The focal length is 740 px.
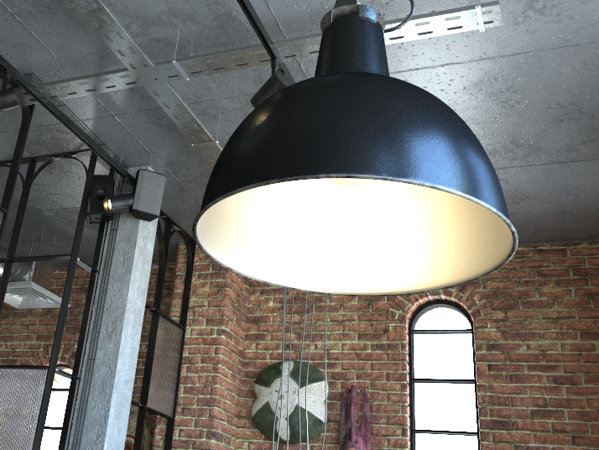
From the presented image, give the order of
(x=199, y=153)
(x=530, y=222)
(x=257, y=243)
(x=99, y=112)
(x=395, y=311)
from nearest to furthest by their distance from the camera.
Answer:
(x=257, y=243)
(x=99, y=112)
(x=199, y=153)
(x=530, y=222)
(x=395, y=311)

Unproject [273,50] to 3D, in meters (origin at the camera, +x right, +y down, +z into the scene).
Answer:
(-0.10, -0.69, 2.90)

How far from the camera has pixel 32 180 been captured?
13.7ft

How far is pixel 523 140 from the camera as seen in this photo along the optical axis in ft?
12.5

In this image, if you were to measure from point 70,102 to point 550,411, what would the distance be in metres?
3.22

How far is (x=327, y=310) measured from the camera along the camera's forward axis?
205 inches

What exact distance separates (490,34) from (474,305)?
7.52 feet

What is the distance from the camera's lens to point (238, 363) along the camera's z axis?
203 inches

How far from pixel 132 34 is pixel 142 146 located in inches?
40.2

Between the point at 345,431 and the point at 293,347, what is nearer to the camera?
the point at 345,431

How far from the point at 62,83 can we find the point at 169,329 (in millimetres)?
2120

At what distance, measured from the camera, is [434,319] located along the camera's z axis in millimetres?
5100

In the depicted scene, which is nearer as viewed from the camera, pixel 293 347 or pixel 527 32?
pixel 527 32

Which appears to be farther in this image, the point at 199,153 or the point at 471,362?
the point at 471,362

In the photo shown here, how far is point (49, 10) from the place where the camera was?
2956 millimetres

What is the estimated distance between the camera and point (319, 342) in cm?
514

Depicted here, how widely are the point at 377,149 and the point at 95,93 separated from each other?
8.22 ft

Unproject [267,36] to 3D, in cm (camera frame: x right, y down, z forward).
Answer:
(-12, -73, 284)

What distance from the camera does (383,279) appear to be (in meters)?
1.51

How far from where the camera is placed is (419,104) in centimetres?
115

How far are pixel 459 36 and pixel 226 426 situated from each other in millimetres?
2991

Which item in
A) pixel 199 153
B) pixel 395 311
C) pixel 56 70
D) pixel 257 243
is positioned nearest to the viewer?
pixel 257 243

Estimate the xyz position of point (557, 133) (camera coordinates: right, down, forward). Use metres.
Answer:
(1.22, -0.44, 3.73)
